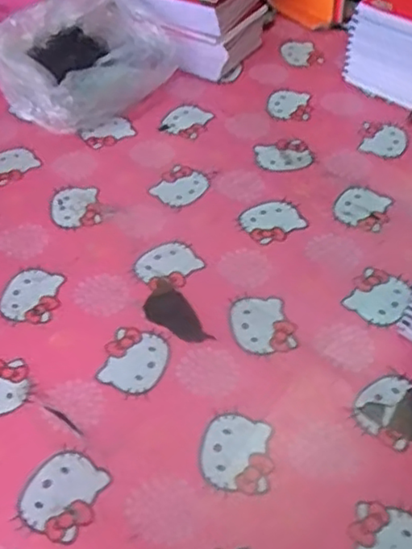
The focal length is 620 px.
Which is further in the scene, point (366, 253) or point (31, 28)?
point (31, 28)

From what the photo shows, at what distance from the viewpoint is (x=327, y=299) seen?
2.422 feet

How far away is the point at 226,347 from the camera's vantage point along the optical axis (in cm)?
70.0

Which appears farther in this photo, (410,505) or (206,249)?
(206,249)

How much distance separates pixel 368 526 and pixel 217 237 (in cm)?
40.3

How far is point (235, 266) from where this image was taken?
0.775m

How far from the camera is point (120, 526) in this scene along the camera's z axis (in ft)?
1.863

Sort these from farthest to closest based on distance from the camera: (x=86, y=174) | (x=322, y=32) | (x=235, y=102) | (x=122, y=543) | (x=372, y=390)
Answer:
(x=322, y=32) > (x=235, y=102) > (x=86, y=174) > (x=372, y=390) > (x=122, y=543)

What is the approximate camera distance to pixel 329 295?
2.436ft

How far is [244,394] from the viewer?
2.144 ft

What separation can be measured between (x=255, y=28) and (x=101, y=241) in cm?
55.4

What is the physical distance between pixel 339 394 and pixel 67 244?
0.403 m

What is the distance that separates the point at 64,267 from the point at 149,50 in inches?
18.75

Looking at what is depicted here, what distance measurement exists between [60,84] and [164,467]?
1.997ft

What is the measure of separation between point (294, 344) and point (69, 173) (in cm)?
44.3

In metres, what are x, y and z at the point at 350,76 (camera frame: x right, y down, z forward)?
(0.246, -0.338, 1.061)

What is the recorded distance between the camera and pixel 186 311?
736mm

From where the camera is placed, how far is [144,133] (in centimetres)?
100.4

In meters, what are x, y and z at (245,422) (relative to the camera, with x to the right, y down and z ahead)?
(0.040, 0.151, 0.632)

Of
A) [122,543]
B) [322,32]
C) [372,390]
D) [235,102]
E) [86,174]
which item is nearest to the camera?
[122,543]

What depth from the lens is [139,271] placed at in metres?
0.785

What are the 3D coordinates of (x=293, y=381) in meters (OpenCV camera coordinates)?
(0.094, 0.115, 0.661)

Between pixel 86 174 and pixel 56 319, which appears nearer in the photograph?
pixel 56 319
